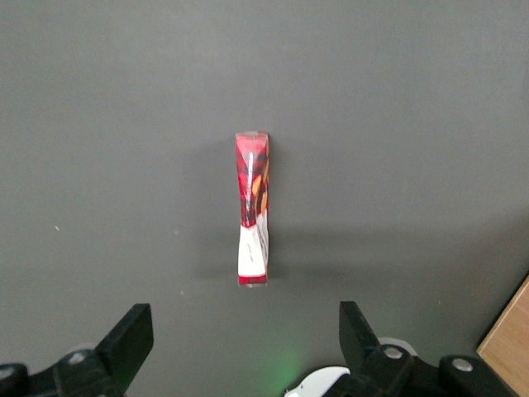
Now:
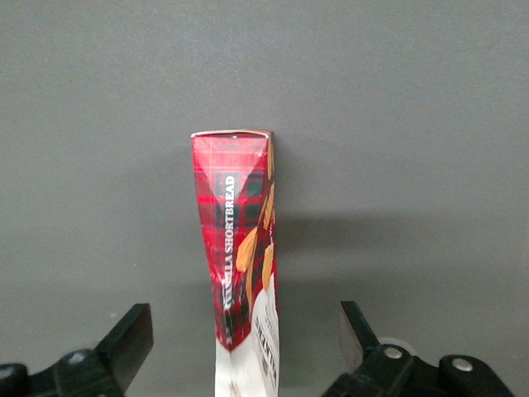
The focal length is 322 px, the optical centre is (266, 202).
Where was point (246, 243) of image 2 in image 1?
[255, 183]
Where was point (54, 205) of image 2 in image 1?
[148, 169]
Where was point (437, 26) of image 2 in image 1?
[354, 83]
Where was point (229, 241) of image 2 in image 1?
[248, 181]
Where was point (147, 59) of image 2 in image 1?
[204, 94]
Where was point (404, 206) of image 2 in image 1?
[337, 176]
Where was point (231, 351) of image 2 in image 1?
[247, 229]
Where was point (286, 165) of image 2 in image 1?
[274, 152]
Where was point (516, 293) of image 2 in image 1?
[398, 227]
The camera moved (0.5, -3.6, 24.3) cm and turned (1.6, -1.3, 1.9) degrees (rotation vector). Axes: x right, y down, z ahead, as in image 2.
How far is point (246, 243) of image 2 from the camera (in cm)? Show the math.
Same point in image 1: (255, 183)
Lens distortion: small
With the camera's turn undone = (255, 183) rotated by (-1.6, 1.3, -1.9) degrees = (262, 192)
Disparity in y = 192 - 243 = -51 px
Pixels from centre = 192 - 202 = -10 px
Depth = (focal length · move down - pixels from centre · move ahead) / disparity = (322 · (-3.6) - (-10) · 24.3) / (-51) = (-1159.2 - (-243)) / (-51) = -916.2 / (-51) = 18.0 cm
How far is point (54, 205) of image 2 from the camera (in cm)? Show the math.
Same point in image 1: (148, 169)
Lens distortion: small
With the camera's turn undone = (148, 169) rotated by (-1.6, 1.3, -1.9) degrees = (156, 182)
Disparity in x = 156 - 54 = 102 px
Pixels from centre = 156 - 266 = -110 px
Depth = (focal length · move right - pixels from centre · move ahead) / disparity = (322 · 0.5 - (-110) · 24.3) / 102 = (161 - (-2673)) / 102 = 2834 / 102 = 27.8 cm
